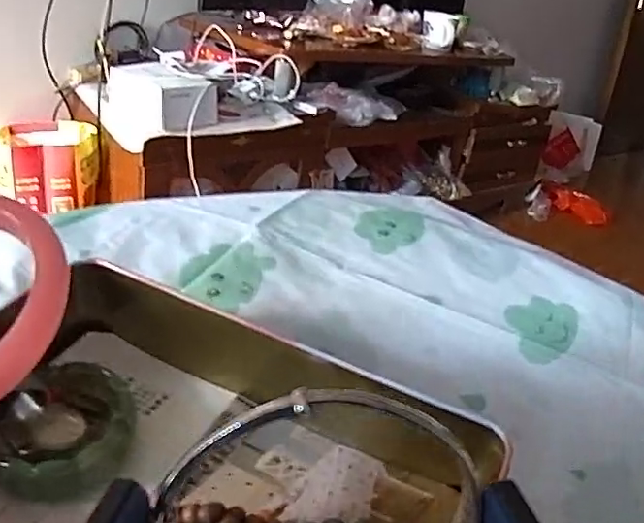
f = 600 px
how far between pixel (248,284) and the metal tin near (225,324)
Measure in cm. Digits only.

9.1

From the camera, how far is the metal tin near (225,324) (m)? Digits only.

0.231

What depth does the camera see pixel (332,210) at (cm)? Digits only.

39.9

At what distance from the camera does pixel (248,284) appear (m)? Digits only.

0.322

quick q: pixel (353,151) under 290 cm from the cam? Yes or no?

yes

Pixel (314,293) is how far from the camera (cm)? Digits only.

32.3

